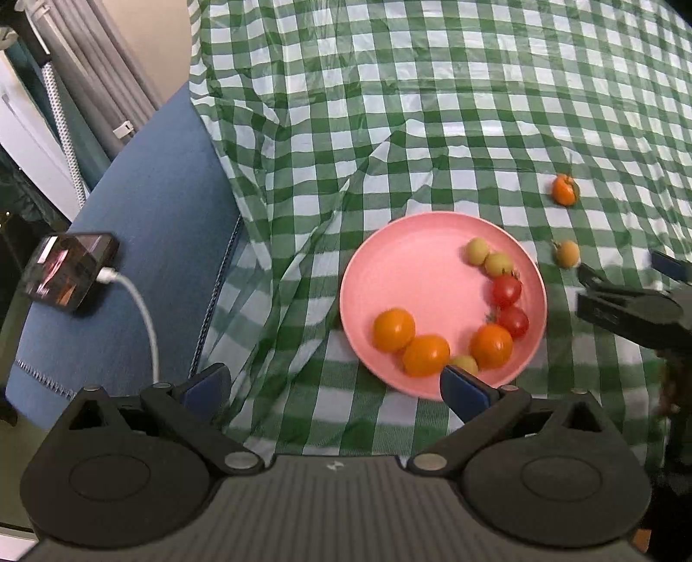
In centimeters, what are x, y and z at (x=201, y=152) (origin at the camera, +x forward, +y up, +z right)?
(31.6, 15.3, -15.3)

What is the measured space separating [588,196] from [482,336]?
0.28 metres

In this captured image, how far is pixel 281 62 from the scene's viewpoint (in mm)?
410

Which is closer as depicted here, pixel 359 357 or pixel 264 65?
pixel 359 357

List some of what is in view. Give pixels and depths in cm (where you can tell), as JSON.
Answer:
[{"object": "green checked cloth", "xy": [432, 108], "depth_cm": 43.7}, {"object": "green leaf", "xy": [575, 189], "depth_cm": 30.0}, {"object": "phone", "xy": [69, 269], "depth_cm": 20.6}, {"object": "blue chair", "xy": [143, 225], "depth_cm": 25.3}, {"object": "white cable", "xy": [146, 315]}, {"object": "pink plate", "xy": [414, 268], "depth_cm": 32.0}]

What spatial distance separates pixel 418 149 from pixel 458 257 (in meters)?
0.20

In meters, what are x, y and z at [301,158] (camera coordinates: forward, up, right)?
(0.434, 0.187, -0.052)

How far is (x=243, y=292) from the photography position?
0.32m

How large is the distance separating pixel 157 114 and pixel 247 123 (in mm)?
148

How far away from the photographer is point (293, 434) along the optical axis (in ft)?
0.86

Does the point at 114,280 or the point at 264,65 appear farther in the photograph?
the point at 264,65

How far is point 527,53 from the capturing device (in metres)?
0.36

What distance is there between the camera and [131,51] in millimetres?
584

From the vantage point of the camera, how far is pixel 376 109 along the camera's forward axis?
44.0 centimetres

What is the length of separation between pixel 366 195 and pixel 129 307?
11.75 inches

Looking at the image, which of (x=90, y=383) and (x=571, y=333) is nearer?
(x=90, y=383)

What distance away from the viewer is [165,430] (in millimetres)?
70

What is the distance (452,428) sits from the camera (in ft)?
0.79
